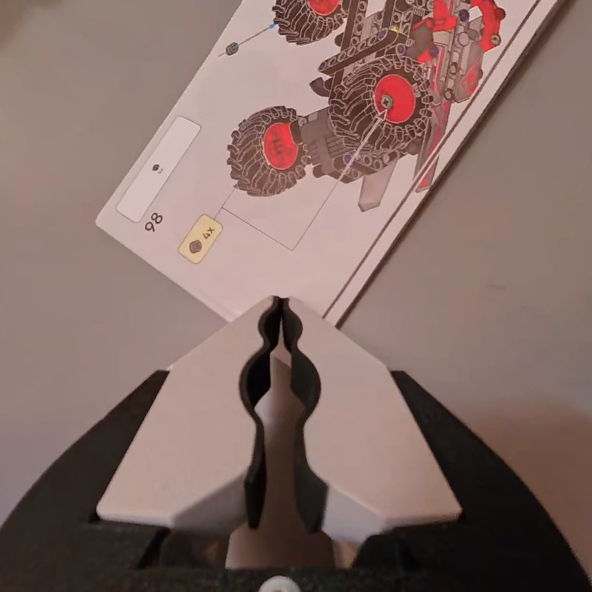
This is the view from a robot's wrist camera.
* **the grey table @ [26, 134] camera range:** 8 inches.
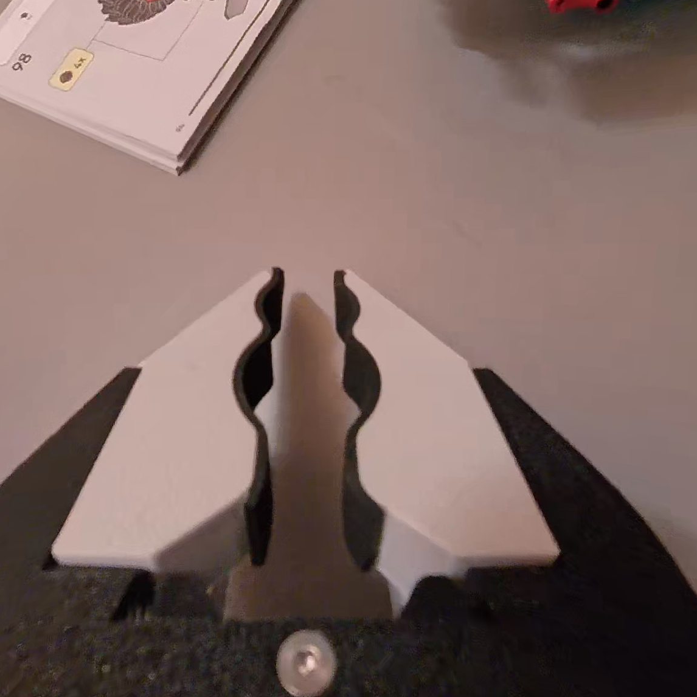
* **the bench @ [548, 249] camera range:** 6 inches.
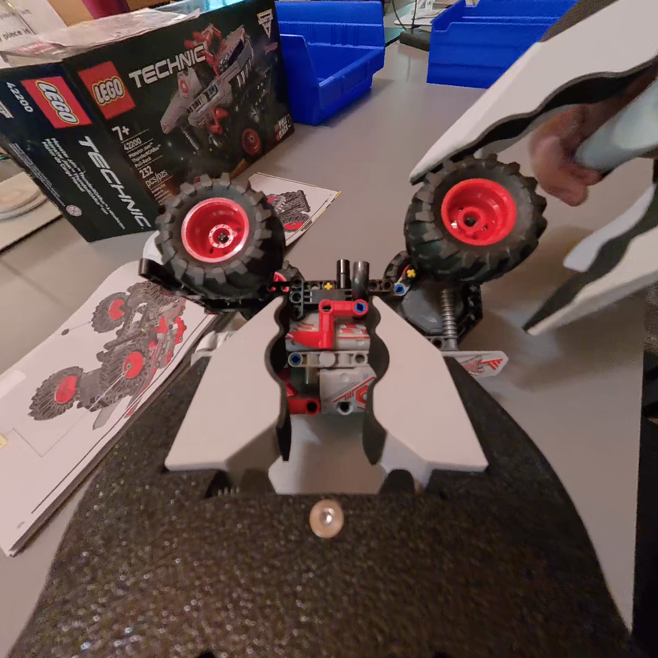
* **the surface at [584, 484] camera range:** 6 inches.
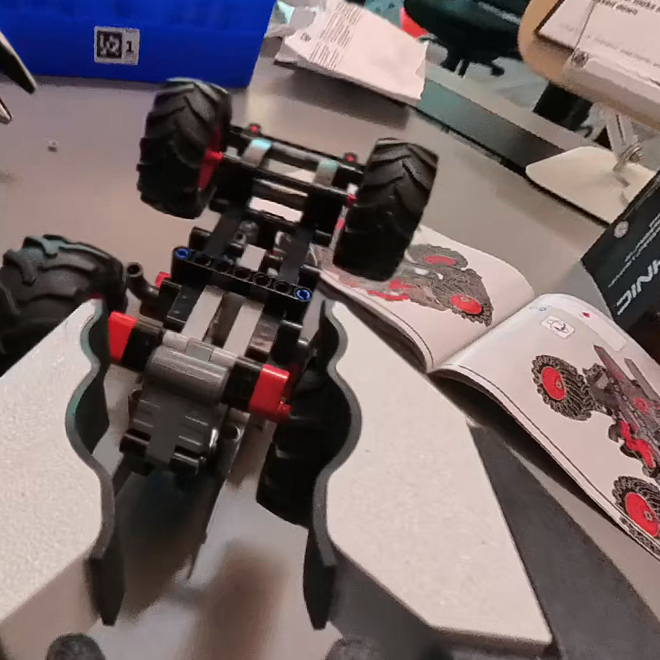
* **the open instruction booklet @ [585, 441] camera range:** 12 inches.
